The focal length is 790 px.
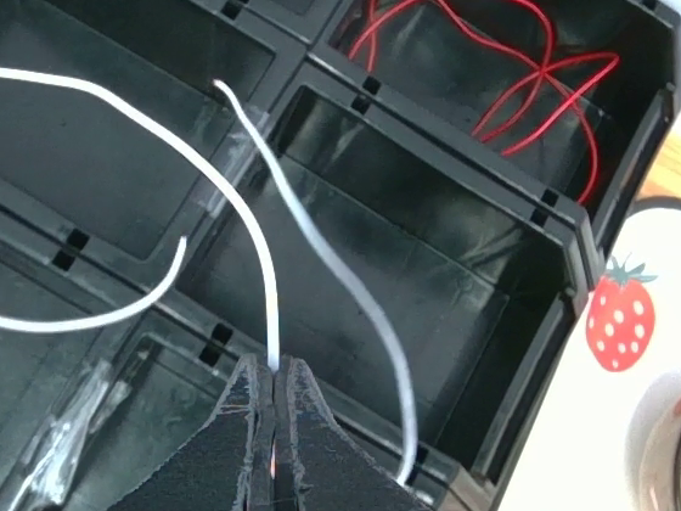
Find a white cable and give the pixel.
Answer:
[269, 274]

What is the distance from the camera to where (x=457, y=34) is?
43.9cm

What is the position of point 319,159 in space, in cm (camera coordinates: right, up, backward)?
(-1.1, 4.6, -38.3)

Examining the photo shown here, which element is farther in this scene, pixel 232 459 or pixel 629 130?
pixel 629 130

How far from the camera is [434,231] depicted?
1.290ft

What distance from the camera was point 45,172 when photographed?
0.369m

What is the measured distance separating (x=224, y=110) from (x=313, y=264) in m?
0.087

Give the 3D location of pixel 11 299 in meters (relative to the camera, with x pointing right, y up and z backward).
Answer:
(-0.152, -0.021, -0.353)

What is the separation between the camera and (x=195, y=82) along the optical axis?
382 millimetres

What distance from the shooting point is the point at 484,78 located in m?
0.437

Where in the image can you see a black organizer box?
[568, 229]

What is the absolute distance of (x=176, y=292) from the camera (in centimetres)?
29.5

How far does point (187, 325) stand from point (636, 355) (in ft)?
0.818

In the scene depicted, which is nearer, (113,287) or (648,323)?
(113,287)

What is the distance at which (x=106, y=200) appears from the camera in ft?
1.222

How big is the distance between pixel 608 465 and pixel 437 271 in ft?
0.429

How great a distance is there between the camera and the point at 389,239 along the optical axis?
40.4cm

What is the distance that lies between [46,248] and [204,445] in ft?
0.682

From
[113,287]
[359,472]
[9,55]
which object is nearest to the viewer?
[359,472]

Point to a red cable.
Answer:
(479,31)
